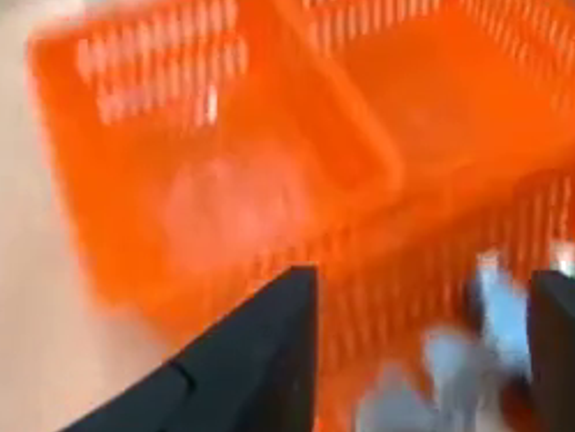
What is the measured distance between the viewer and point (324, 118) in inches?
12.40

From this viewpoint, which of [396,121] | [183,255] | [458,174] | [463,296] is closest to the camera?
[458,174]

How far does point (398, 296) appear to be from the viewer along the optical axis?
26.8 centimetres

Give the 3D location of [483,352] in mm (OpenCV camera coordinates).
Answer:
(67, 46, 252)

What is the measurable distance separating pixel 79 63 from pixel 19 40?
96 mm

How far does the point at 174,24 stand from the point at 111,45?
0.097 feet

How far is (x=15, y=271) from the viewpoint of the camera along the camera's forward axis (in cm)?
32.9

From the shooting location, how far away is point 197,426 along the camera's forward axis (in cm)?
6.4

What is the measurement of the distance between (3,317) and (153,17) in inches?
5.69

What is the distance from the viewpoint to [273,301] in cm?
9.2

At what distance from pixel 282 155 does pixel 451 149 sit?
78 mm

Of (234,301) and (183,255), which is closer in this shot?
(234,301)

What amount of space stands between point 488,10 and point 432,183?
15.0 centimetres

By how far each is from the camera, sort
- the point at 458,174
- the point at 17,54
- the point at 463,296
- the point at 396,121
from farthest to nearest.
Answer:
1. the point at 17,54
2. the point at 396,121
3. the point at 463,296
4. the point at 458,174

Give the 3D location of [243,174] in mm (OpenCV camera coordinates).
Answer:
(-19, -19, 345)

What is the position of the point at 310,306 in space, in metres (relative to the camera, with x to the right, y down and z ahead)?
(0.003, 0.011, 0.093)

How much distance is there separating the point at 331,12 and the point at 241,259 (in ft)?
0.561

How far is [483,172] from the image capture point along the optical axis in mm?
261

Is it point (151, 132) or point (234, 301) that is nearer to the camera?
point (234, 301)

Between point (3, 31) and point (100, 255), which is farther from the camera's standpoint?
point (3, 31)

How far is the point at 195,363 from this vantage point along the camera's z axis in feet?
0.249

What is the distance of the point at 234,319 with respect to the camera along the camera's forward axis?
0.285ft

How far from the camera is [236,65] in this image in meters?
0.371
